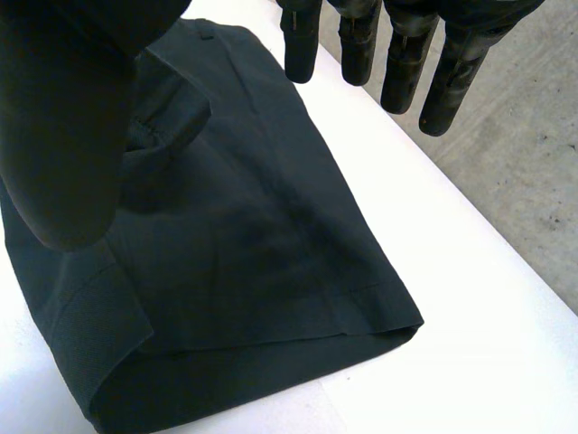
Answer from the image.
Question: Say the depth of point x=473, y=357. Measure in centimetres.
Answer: 41.3 cm

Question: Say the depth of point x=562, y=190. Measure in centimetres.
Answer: 56.2 cm

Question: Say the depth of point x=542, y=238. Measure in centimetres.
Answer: 58.5 cm

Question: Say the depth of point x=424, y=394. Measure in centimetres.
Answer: 35.7 cm

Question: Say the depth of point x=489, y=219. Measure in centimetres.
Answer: 63.4 cm

